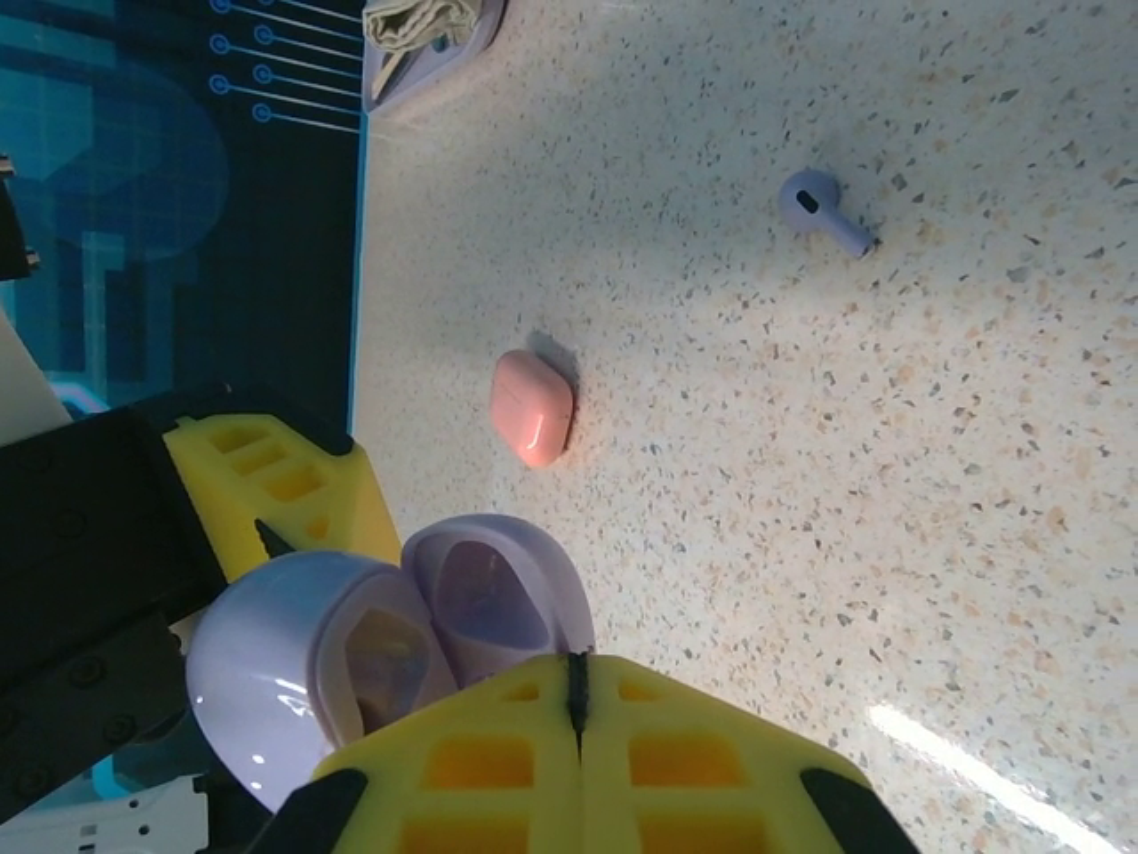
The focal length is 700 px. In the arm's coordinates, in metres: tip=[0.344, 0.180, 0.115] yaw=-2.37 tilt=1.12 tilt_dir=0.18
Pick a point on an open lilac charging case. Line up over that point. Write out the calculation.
Open lilac charging case: pixel (482, 596)
Going straight down, the gripper lands at: (1021, 609)
Offset right in the picture: about -0.012 m
Offset up in the picture: about 0.012 m
Picture right, in the arm's axes = (cos(yaw), sin(yaw)) = (cos(-2.37), sin(-2.37)) = (-0.717, -0.697)
Picture up, in the arm's axes = (-sin(yaw), cos(yaw)) = (0.697, -0.717)
Move = offset right * picture right + offset up * picture up = -0.012 * (-0.717, -0.697) + 0.012 * (0.697, -0.717) = (0.017, 0.000) m
Target = tip + move = (0.344, 0.180) + (0.017, 0.000) = (0.361, 0.180) m
Length of the move = sqrt(0.017^2 + 0.000^2) = 0.017 m
Already lined up (within 0.02 m)? 0.017 < 0.02, so yes
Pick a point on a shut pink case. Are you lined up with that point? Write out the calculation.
Shut pink case: pixel (536, 406)
Going straight down, the gripper lands at: (1021, 609)
Offset right in the picture: about -0.192 m
Offset up in the picture: about 0.061 m
Picture right, in the arm's axes = (cos(yaw), sin(yaw)) = (cos(-2.37), sin(-2.37)) = (-0.717, -0.697)
Picture up, in the arm's axes = (-sin(yaw), cos(yaw)) = (0.697, -0.717)
Move = offset right * picture right + offset up * picture up = -0.192 * (-0.717, -0.697) + 0.061 * (0.697, -0.717) = (0.180, 0.090) m
Target = tip + move = (0.344, 0.180) + (0.180, 0.090) = (0.524, 0.270) m
Length of the move = sqrt(0.180^2 + 0.090^2) = 0.201 m
Lined up (within 0.02 m)? 0.201 >= 0.02, so no
